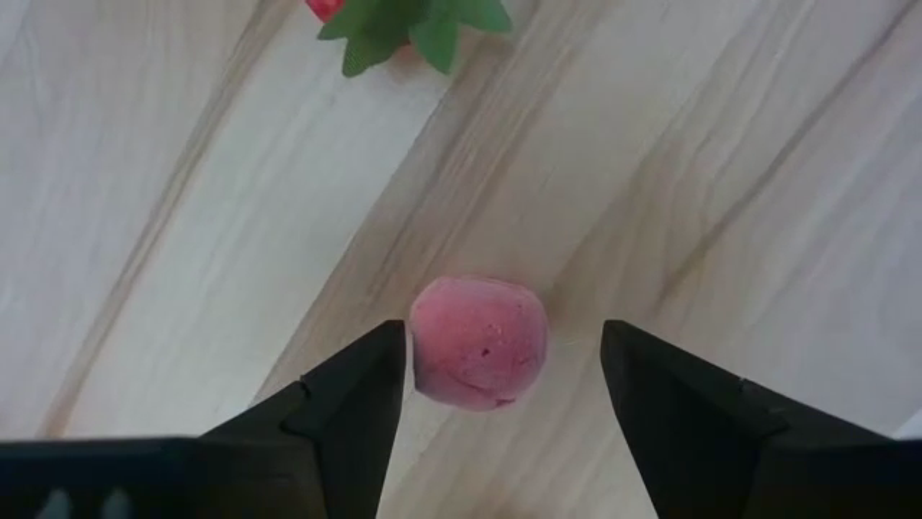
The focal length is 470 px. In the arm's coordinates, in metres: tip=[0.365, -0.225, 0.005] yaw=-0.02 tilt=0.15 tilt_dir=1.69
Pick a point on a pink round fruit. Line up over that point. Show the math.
Pink round fruit: pixel (479, 343)
Where the gripper would land: (507, 345)
Offset right in the image ≈ -0.007 m
Offset up in the image ≈ 0.005 m
Image right, in the arm's axes = (cos(yaw), sin(yaw)) = (cos(-0.02), sin(-0.02)) = (1.000, -0.020)
Image up, in the arm's axes = (-sin(yaw), cos(yaw)) = (0.020, 1.000)
Move = offset right * image right + offset up * image up = -0.007 * (1.000, -0.020) + 0.005 * (0.020, 1.000) = (-0.007, 0.005) m
Target = tip + move = (0.365, -0.225) + (-0.007, 0.005) = (0.358, -0.220) m
Length of the move = sqrt((-0.007)^2 + 0.005^2) = 0.009 m
Lined up to begin with (within 0.02 m)? 0.009 < 0.02, so yes
